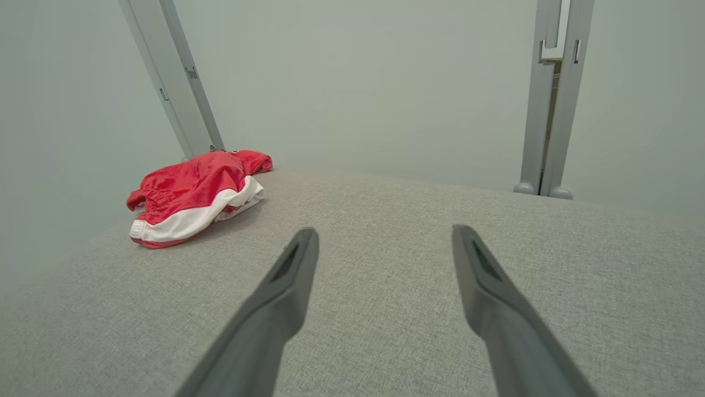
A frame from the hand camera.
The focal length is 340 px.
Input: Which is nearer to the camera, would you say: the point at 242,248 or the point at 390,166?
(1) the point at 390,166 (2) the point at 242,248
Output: (2) the point at 242,248
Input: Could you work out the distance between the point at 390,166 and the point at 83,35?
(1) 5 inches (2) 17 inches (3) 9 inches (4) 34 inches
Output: (4) 34 inches
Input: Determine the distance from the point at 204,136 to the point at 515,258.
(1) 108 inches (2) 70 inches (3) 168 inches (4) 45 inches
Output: (4) 45 inches
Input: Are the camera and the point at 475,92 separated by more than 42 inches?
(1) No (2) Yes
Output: (1) No
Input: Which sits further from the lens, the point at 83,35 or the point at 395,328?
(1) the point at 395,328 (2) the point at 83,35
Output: (2) the point at 83,35
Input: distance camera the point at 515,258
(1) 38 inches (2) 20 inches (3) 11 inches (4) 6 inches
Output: (3) 11 inches
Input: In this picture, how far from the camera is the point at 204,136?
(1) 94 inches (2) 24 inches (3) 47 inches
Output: (3) 47 inches
